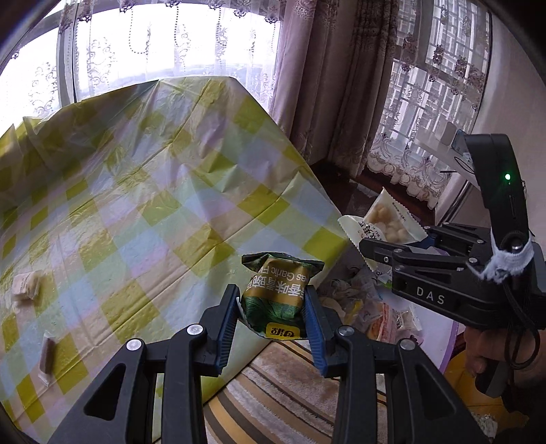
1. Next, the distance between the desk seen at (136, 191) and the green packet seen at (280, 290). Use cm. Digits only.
30.7
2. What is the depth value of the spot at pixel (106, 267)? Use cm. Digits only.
19.8
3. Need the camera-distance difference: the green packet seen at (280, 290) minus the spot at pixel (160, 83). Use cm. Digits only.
-27.3
